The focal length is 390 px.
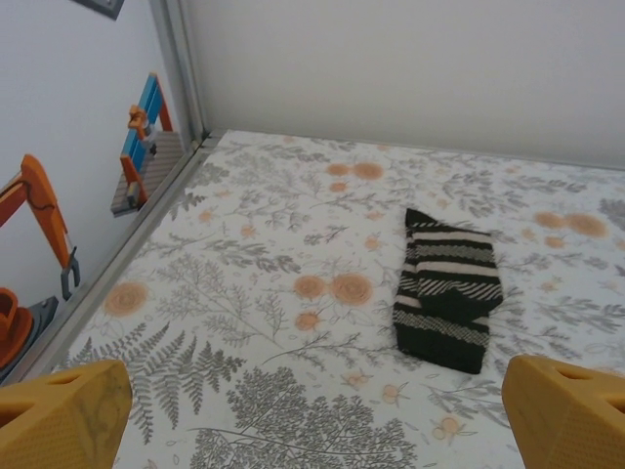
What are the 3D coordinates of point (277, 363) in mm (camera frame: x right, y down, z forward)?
(-25, 107, 319)

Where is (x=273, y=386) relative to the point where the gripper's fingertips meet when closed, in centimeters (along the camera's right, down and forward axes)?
(-2.9, 8.6, 21.2)

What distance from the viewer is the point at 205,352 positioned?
1.073ft

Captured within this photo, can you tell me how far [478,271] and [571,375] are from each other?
12.22 inches

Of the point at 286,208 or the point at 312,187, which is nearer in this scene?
the point at 286,208

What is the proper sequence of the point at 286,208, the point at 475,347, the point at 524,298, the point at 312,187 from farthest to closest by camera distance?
the point at 312,187 > the point at 286,208 > the point at 524,298 > the point at 475,347

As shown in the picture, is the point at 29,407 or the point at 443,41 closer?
the point at 29,407

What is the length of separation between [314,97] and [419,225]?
296 millimetres

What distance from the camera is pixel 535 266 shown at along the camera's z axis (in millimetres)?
396

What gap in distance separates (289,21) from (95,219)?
0.37 metres

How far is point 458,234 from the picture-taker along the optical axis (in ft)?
1.34

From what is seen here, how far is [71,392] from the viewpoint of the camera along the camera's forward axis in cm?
7.5

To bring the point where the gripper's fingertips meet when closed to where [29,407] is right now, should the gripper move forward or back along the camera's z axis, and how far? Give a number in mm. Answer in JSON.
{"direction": "back", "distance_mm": 22}

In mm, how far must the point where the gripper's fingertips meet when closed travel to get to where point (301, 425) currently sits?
219

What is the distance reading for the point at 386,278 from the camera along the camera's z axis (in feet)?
1.26

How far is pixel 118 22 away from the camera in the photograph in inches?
17.57

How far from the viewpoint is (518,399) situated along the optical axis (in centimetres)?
8.9

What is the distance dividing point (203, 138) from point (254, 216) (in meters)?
0.26

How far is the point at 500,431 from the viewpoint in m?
0.28

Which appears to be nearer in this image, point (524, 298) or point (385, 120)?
point (524, 298)

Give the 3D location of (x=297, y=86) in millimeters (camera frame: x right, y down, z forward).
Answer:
(-17, -231, 599)

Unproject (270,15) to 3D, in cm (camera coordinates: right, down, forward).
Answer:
(-5.3, -30.9, 53.8)

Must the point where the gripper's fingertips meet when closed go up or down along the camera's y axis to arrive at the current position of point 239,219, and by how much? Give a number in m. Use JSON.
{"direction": "up", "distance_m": 0.053}

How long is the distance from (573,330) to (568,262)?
8.9cm

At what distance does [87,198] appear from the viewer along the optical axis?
0.44 metres

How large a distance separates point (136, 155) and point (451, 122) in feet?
1.51

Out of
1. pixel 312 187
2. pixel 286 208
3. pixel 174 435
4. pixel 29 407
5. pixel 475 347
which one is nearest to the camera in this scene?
pixel 29 407
